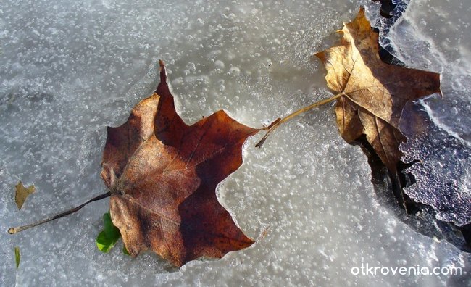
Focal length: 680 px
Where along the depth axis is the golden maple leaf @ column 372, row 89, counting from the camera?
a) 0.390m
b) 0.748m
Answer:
a
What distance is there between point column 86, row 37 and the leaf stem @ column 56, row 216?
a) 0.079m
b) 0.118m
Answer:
b
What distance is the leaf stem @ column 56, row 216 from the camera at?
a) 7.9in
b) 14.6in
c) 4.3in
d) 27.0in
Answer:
b
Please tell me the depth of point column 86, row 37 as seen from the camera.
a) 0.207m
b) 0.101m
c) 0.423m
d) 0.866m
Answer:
c
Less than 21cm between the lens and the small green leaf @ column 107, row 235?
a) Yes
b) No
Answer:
b
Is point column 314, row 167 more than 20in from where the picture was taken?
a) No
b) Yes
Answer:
a
